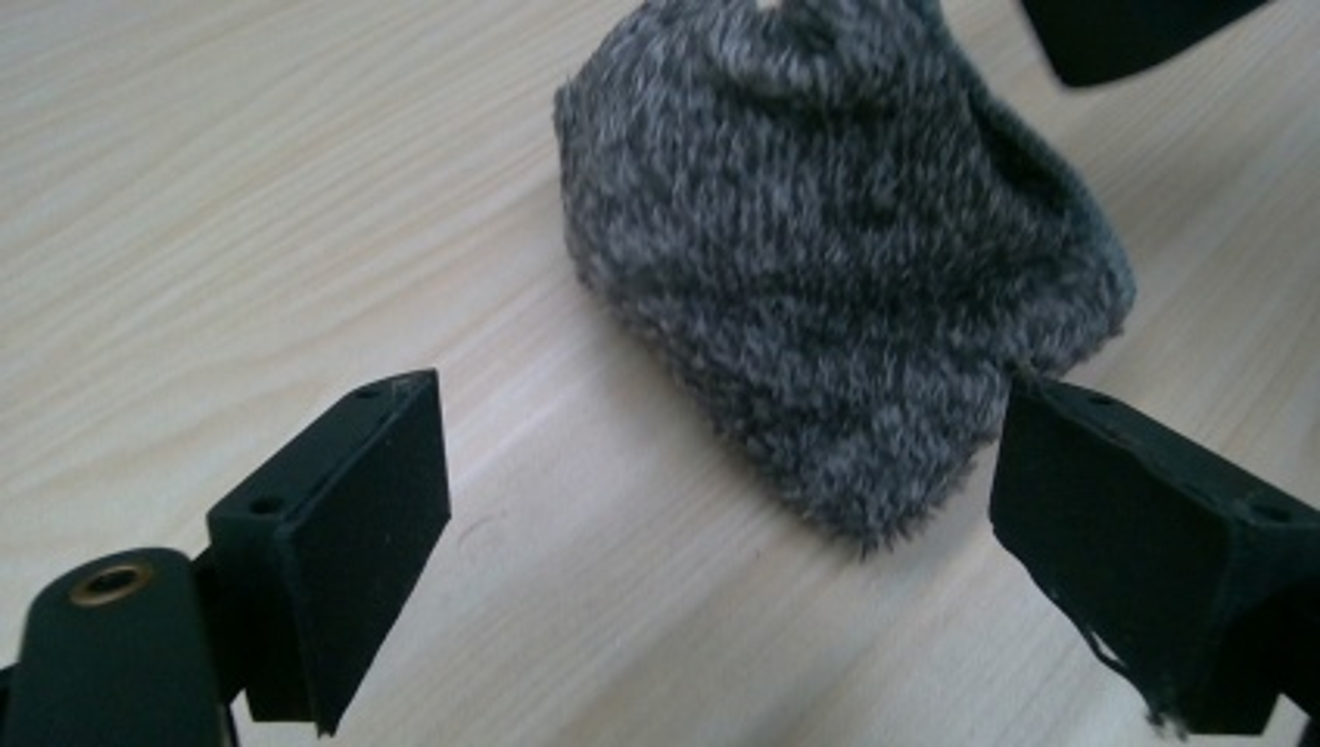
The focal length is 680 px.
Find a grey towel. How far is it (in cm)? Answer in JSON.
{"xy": [842, 238], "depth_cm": 13.3}
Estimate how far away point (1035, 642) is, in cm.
13.6
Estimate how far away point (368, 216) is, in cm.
20.6
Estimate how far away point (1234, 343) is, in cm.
17.0
